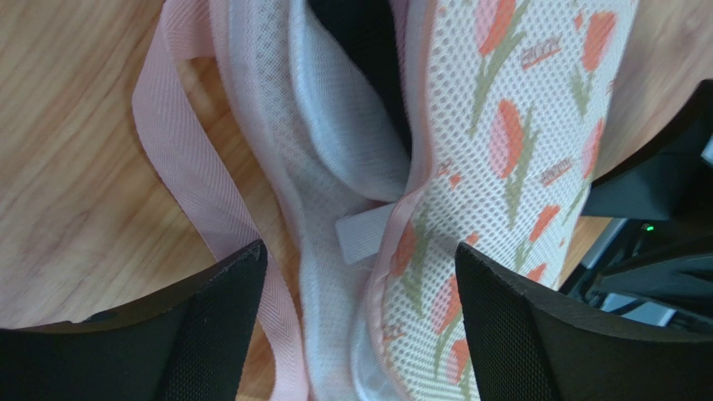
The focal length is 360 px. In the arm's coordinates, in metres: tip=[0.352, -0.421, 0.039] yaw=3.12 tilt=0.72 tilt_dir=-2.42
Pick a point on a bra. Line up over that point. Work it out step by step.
Bra: pixel (339, 125)
Going straight down, the gripper lands at: (359, 250)
Offset right in the image ≈ -0.005 m
Offset up in the image ≈ 0.051 m
Image right, in the arm's axes = (cos(yaw), sin(yaw)) = (cos(3.12), sin(3.12)) = (-1.000, 0.022)
Image up, in the arm's axes = (-sin(yaw), cos(yaw)) = (-0.022, -1.000)
Move = offset right * image right + offset up * image up = -0.005 * (-1.000, 0.022) + 0.051 * (-0.022, -1.000) = (0.004, -0.051) m
Target = tip + move = (0.352, -0.421) + (0.004, -0.051) = (0.356, -0.472) m
Length of the move = sqrt(0.004^2 + (-0.051)^2) = 0.051 m
Lined up already (within 0.02 m)? 0.051 >= 0.02, so no
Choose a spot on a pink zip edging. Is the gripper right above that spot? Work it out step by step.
Pink zip edging: pixel (410, 209)
Going straight down, the gripper lands at: (359, 250)
Offset right in the image ≈ 0.010 m
Offset up in the image ≈ 0.023 m
Image right, in the arm's axes = (cos(yaw), sin(yaw)) = (cos(3.12), sin(3.12)) = (-1.000, 0.022)
Image up, in the arm's axes = (-sin(yaw), cos(yaw)) = (-0.022, -1.000)
Move = offset right * image right + offset up * image up = 0.010 * (-1.000, 0.022) + 0.023 * (-0.022, -1.000) = (-0.011, -0.023) m
Target = tip + move = (0.352, -0.421) + (-0.011, -0.023) = (0.341, -0.444) m
Length of the move = sqrt((-0.011)^2 + (-0.023)^2) = 0.025 m
Lined up (within 0.02 m)? 0.025 >= 0.02, so no
